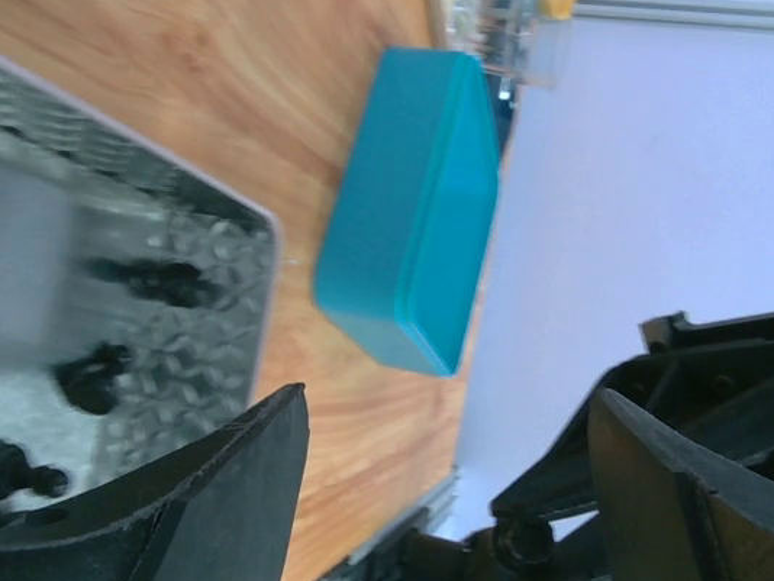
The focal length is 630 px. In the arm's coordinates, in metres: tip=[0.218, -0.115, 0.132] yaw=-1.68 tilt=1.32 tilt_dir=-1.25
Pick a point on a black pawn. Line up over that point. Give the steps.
Black pawn: pixel (3, 473)
Where the gripper would land: (27, 317)
Gap right in the image ≈ -0.025 m
Gap up in the image ≈ -0.036 m
Image right, in the arm's axes = (cos(yaw), sin(yaw)) = (cos(-1.68), sin(-1.68)) = (-0.109, -0.994)
Image up, in the arm's axes = (-sin(yaw), cos(yaw)) = (0.994, -0.109)
Move = gap right × image right + gap up × image up = -0.025 × (-0.109, -0.994) + (-0.036) × (0.994, -0.109) = (-0.033, 0.029) m
Target = tip + move = (0.218, -0.115) + (-0.033, 0.029) = (0.185, -0.086) m
Length of the move = √((-0.033)² + 0.029²) = 0.044 m
Lined up to begin with (within 0.02 m)? 0.044 ≥ 0.02, so no
